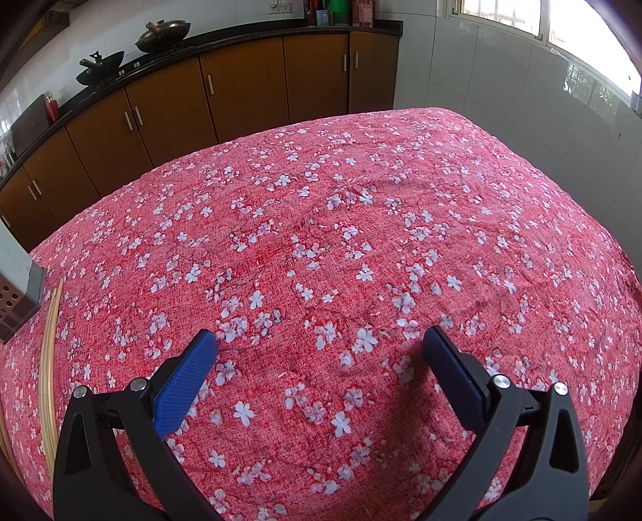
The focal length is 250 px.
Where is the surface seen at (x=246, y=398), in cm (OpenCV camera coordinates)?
(-3.3, 6.2, 9.5)

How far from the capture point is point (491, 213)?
0.170 m

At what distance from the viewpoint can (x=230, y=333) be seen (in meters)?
0.115

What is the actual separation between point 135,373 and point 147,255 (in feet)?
0.285

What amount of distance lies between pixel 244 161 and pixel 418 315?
0.658 ft

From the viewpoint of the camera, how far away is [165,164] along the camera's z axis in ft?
0.743

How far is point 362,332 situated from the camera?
115 mm

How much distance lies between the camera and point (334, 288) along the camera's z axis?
0.132 meters

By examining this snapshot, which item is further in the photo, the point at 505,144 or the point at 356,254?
the point at 505,144

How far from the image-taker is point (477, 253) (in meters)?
0.144

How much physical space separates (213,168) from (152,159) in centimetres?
119.3

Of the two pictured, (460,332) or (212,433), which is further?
(460,332)

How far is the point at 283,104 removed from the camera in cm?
114.7

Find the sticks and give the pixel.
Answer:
(48,367)

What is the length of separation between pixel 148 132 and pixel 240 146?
3.694 feet

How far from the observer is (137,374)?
0.320ft

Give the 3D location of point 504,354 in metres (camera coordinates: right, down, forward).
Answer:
(0.100, 0.052, 0.100)

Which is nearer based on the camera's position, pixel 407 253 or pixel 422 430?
pixel 422 430
